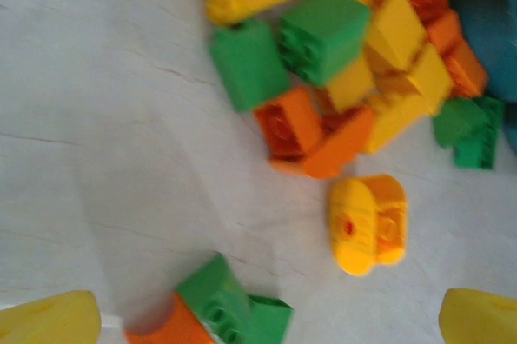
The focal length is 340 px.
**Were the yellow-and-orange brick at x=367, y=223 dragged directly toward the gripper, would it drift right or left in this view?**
Left

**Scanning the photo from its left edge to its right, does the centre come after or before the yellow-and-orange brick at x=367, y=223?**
Before

